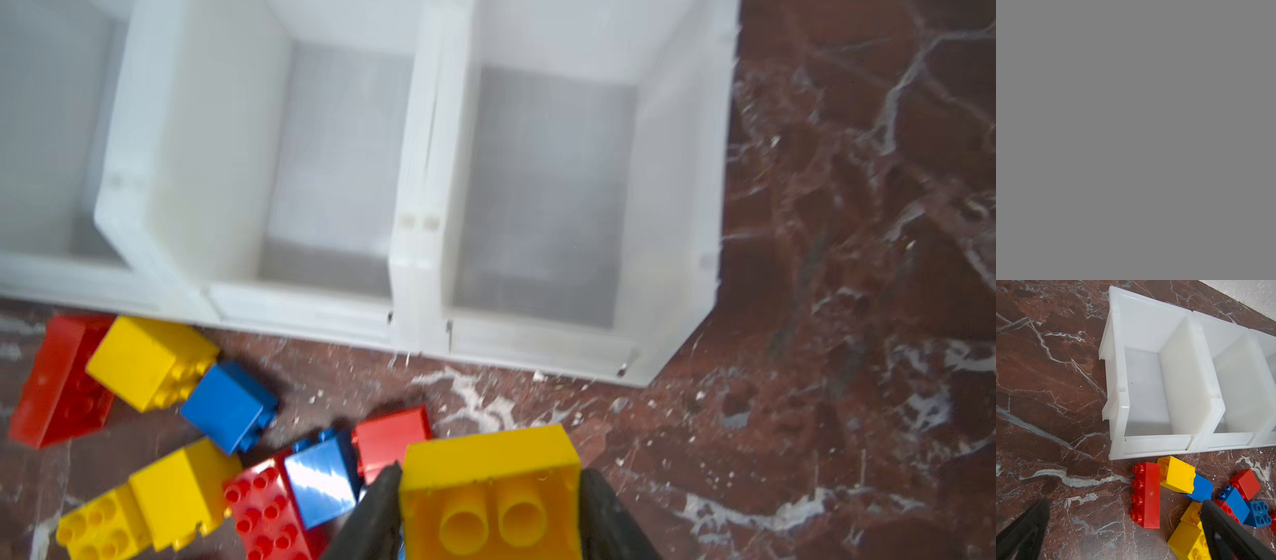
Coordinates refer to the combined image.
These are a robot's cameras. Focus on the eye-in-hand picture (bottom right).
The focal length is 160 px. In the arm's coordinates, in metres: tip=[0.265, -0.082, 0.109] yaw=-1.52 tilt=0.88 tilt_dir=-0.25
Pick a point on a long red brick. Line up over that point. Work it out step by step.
Long red brick: at (1145, 496)
Where the gripper would land: (1092, 496)
Offset right in the image ~ 0.053 m
Offset up in the image ~ 0.001 m
Image right, in the arm's axes = (cos(yaw), sin(yaw)) = (cos(-1.52), sin(-1.52)) = (0.051, -0.999)
Image up, in the arm's axes = (-sin(yaw), cos(yaw)) = (0.999, 0.051)
Move = offset right * image right + offset up * image up = 0.053 * (0.051, -0.999) + 0.001 * (0.999, 0.051) = (0.004, -0.053) m
Target = tip + move = (0.265, -0.082) + (0.004, -0.053) = (0.269, -0.135) m
Distance to move = sqrt(0.004**2 + (-0.053)**2) = 0.053 m
Lined up already (within 0.02 m)? 0.053 >= 0.02, so no
